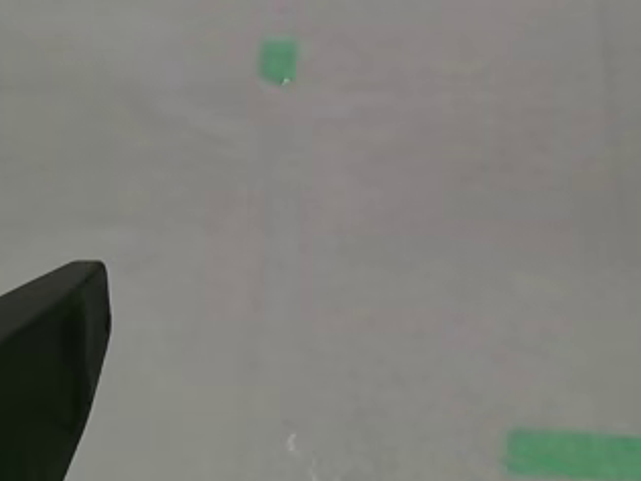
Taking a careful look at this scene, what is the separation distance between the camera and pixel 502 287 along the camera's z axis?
350 mm

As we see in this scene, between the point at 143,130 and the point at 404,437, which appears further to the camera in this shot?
the point at 143,130

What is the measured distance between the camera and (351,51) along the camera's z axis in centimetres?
39.4

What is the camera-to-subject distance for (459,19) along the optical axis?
0.402m

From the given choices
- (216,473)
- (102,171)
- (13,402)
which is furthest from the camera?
(102,171)

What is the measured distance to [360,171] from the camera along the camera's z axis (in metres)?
0.370

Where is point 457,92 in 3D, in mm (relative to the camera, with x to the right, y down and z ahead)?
(68, -73, 386)

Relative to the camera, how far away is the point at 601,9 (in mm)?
406

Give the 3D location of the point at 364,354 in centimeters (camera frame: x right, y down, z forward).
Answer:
(1.9, 4.7, 33.8)

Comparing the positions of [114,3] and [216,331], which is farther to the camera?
[114,3]

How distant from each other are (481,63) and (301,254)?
13.6 cm

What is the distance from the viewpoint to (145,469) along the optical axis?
31.9 centimetres

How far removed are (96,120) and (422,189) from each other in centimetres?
15.9

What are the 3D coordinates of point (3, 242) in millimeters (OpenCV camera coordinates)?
(-141, 1, 355)

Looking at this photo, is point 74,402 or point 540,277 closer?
point 74,402

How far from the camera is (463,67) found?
39.1 cm

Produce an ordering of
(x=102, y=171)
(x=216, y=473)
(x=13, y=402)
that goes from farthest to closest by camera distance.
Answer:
(x=102, y=171), (x=216, y=473), (x=13, y=402)

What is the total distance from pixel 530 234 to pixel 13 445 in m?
0.304

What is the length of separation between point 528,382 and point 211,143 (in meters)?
0.177

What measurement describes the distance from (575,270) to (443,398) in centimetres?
8.4

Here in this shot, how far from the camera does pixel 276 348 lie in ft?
1.111

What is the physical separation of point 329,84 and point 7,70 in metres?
0.160

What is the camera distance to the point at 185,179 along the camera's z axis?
368 mm
